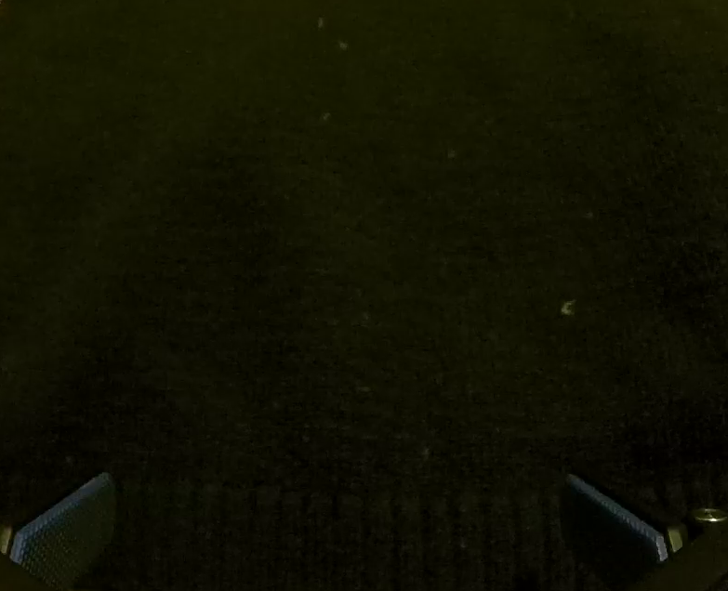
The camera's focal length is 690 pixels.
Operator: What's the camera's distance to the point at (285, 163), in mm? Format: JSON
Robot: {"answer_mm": 240}
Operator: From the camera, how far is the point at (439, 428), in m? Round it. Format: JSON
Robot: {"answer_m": 0.19}
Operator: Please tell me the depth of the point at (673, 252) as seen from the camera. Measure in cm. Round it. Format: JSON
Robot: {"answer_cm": 21}
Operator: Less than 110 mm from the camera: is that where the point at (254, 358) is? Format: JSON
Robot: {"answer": false}
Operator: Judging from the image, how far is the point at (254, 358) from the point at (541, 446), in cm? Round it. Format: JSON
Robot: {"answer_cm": 9}
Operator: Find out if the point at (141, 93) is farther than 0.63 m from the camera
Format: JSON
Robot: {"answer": false}
